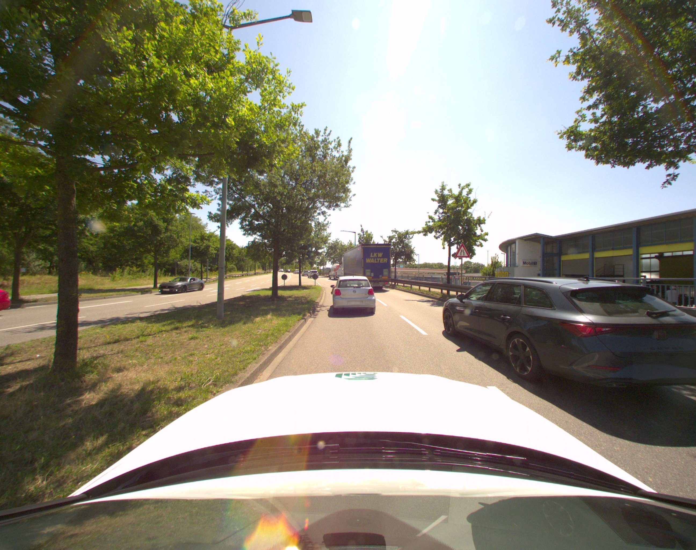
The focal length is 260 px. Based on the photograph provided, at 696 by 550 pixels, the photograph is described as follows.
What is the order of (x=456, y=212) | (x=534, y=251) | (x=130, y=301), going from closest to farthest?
(x=456, y=212), (x=130, y=301), (x=534, y=251)

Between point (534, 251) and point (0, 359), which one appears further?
point (534, 251)

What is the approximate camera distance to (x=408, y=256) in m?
27.2

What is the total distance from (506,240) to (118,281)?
151 ft

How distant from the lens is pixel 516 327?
12.8ft

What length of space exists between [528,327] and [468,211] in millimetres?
12060

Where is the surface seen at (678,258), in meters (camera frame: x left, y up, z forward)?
(-30.07, 1.35, 24.02)

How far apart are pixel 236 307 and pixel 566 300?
35.3ft

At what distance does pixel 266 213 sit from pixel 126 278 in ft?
110

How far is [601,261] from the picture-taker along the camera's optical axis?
86.3 ft

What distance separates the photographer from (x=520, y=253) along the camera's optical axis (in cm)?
2675

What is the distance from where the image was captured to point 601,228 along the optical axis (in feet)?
66.4

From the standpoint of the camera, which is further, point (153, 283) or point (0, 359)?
point (153, 283)

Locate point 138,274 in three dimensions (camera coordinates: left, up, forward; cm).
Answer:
(2941, -13, 3576)

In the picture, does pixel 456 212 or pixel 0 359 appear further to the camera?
pixel 456 212

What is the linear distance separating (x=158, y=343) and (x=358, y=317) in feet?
18.3

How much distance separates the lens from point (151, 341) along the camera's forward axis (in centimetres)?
569

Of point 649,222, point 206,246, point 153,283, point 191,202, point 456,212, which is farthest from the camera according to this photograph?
point 206,246

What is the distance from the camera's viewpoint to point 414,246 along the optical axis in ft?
87.0

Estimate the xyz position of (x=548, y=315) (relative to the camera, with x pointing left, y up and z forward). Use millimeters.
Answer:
(-2563, -538, 3404)

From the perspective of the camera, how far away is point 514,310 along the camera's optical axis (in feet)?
13.3

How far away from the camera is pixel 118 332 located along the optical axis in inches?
252

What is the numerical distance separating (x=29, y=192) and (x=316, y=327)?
19.8 ft
